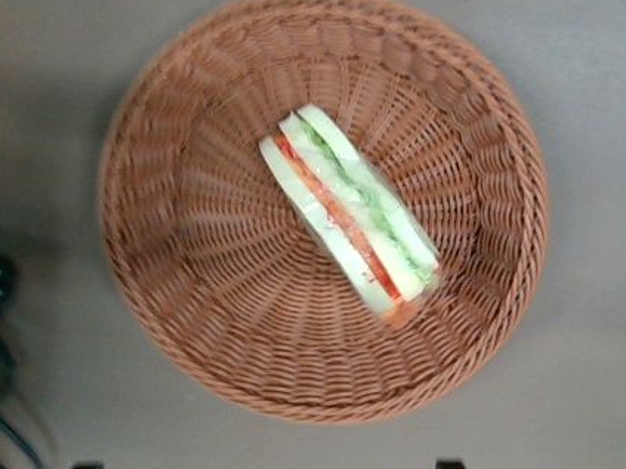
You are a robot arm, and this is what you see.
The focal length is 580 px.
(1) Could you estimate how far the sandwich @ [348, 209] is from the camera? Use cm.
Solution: 33.0
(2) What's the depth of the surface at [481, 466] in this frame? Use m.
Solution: 0.479
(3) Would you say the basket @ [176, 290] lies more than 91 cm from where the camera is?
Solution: no
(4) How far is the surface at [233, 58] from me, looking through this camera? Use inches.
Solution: 14.6
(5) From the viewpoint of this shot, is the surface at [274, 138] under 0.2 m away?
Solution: no
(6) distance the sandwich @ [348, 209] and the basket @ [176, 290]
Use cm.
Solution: 16.7
